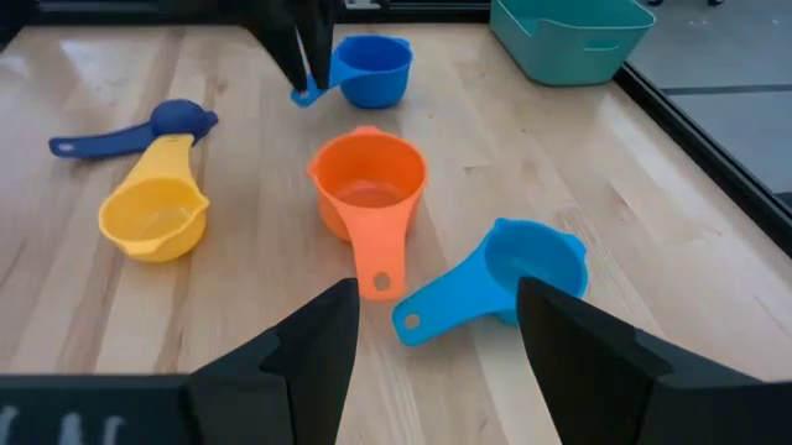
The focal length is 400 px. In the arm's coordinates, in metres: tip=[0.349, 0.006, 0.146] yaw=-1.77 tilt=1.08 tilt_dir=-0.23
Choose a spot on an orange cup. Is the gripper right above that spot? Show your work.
Orange cup: pixel (366, 171)
Going straight down, the gripper lands at: (401, 439)
Offset right in the image ≈ -0.029 m
Offset up in the image ≈ 0.196 m
Image right, in the arm's axes = (cos(yaw), sin(yaw)) = (cos(-1.77), sin(-1.77)) = (-0.198, -0.980)
Image up, in the arm's axes = (-sin(yaw), cos(yaw)) = (0.980, -0.198)
Move = offset right · image right + offset up · image up = -0.029 · (-0.198, -0.980) + 0.196 · (0.980, -0.198) = (0.198, -0.010) m
Goal = tip + move = (0.349, 0.006) + (0.198, -0.010) = (0.547, -0.004) m
Length of the move = √(0.198² + (-0.010)²) = 0.198 m
Lined up (within 0.02 m)? 0.198 ≥ 0.02, so no
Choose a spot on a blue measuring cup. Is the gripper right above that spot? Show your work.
Blue measuring cup: pixel (524, 249)
Going straight down, the gripper lands at: (401, 439)
Offset right in the image ≈ 0.090 m
Offset up in the image ≈ 0.125 m
Image right, in the arm's axes = (cos(yaw), sin(yaw)) = (cos(-1.77), sin(-1.77)) = (-0.198, -0.980)
Image up, in the arm's axes = (-sin(yaw), cos(yaw)) = (0.980, -0.198)
Move = offset right · image right + offset up · image up = 0.090 · (-0.198, -0.980) + 0.125 · (0.980, -0.198) = (0.105, -0.113) m
Goal = tip + move = (0.349, 0.006) + (0.105, -0.113) = (0.454, -0.107) m
Length of the move = √(0.105² + (-0.113)²) = 0.154 m
Lined up (within 0.02 m)? 0.154 ≥ 0.02, so no
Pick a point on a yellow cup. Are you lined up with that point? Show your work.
Yellow cup: pixel (152, 211)
Going straight down, the gripper lands at: (401, 439)
Offset right in the image ≈ -0.189 m
Offset up in the image ≈ 0.148 m
Image right, in the arm's axes = (cos(yaw), sin(yaw)) = (cos(-1.77), sin(-1.77)) = (-0.198, -0.980)
Image up, in the arm's axes = (-sin(yaw), cos(yaw)) = (0.980, -0.198)
Move = offset right · image right + offset up · image up = -0.189 · (-0.198, -0.980) + 0.148 · (0.980, -0.198) = (0.182, 0.156) m
Goal = tip + move = (0.349, 0.006) + (0.182, 0.156) = (0.531, 0.162) m
Length of the move = √(0.182² + 0.156²) = 0.240 m
Lined up (within 0.02 m)? 0.240 ≥ 0.02, so no
